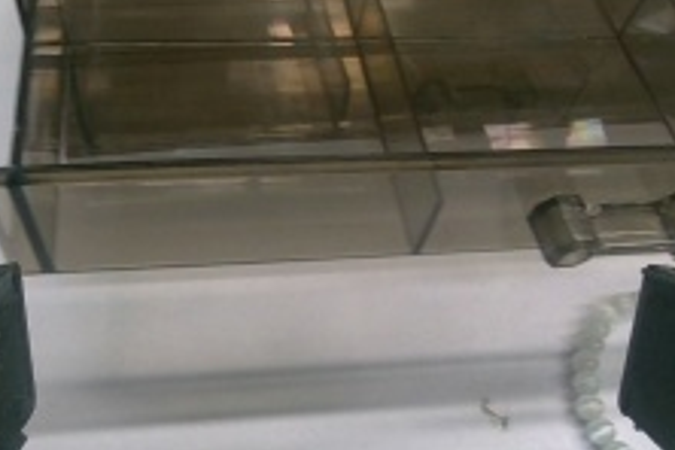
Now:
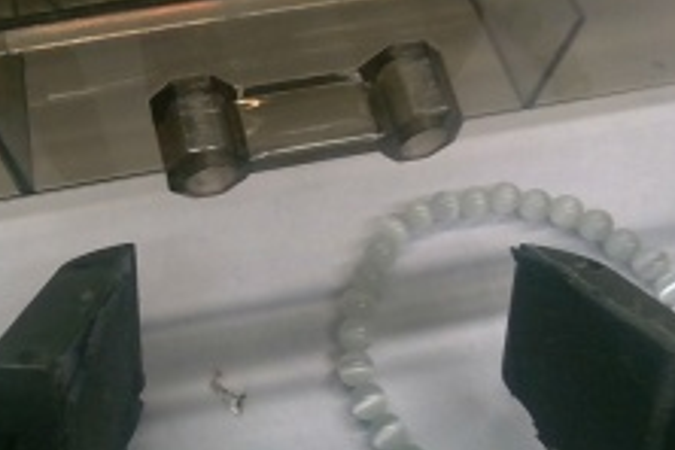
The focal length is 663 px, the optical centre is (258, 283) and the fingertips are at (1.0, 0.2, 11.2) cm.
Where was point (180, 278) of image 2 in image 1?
[450, 330]
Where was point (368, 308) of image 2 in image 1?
[594, 366]
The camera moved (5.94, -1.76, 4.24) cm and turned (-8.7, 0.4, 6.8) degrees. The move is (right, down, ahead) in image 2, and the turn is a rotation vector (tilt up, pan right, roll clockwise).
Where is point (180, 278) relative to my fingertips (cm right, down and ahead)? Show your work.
In image 1: (450, 330)
Lens distortion: small
Corrected for the turn = (450, 330) rotated by (8.7, -0.4, -6.8) degrees = (444, 207)
Shift in x = 444 - 180 = 264 px
Pixels from centre = 444 - 258 = 186 px
Depth = (focal length × move right - pixels from centre × move ahead) / shift = (663 × 5.94 - 186 × 4.24) / 264 = (3938.22 - 788.64) / 264 = 3149.58 / 264 = 11.9 cm
Right of the camera = (x - centre x) × depth / focal length = (180 - 258) × 11.9 / 663 = -1.4 cm
Down from the camera = (y - centre y) × depth / focal length = (278 - 283) × 11.9 / 663 = -0.1 cm
From the fingertips = (right, down, depth) - fingertips = (-1.4, -0.1, 11.9) - (1.0, 0.2, 11.2) = (-2.4, -0.3, 0.7) cm
Between the fingers? maybe
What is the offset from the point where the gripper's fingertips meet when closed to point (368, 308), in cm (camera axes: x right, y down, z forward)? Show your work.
In image 1: (594, 366)
Lens distortion: small
Corrected for the turn = (594, 366) rotated by (8.7, -0.4, -6.8) degrees = (589, 225)
Shift in x = 589 - 368 = 221 px
Pixels from centre = 589 - 258 = 331 px
Depth = (focal length × move right - pixels from centre × move ahead) / shift = (663 × 5.94 - 331 × 4.24) / 221 = (3938.22 - 1403.44) / 221 = 2534.78 / 221 = 11.5 cm
Right of the camera = (x - centre x) × depth / focal length = (368 - 258) × 11.5 / 663 = 1.9 cm
Down from the camera = (y - centre y) × depth / focal length = (308 - 283) × 11.5 / 663 = 0.4 cm
From the fingertips = (right, down, depth) - fingertips = (1.9, 0.4, 11.5) - (1.0, 0.2, 11.2) = (0.9, 0.2, 0.3) cm
Between the fingers? yes
